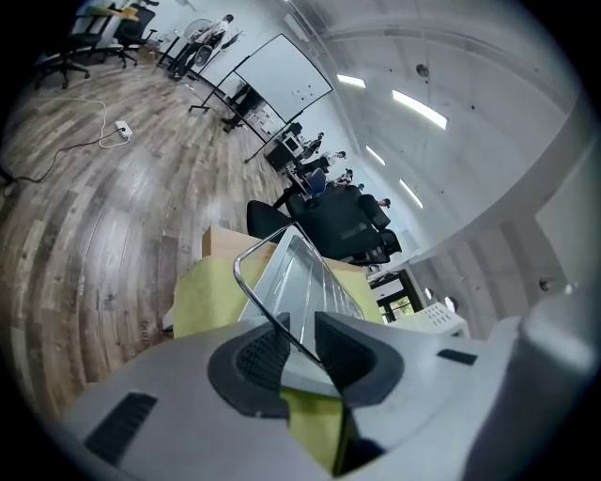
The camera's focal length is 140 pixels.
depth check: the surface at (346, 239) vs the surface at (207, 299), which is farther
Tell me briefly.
Probably the surface at (346, 239).
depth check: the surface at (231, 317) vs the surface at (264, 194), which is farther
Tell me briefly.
Probably the surface at (264, 194).
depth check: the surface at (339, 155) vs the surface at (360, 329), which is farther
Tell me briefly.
Probably the surface at (339, 155).
